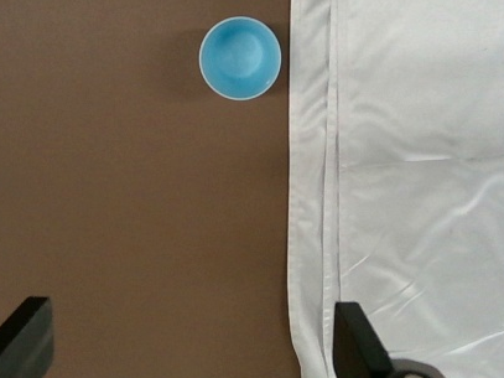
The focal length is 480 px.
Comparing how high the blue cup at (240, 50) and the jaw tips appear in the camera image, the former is higher.
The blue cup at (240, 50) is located 373 mm from the end effector's fingertips.
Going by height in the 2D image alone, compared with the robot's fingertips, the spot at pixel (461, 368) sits lower.
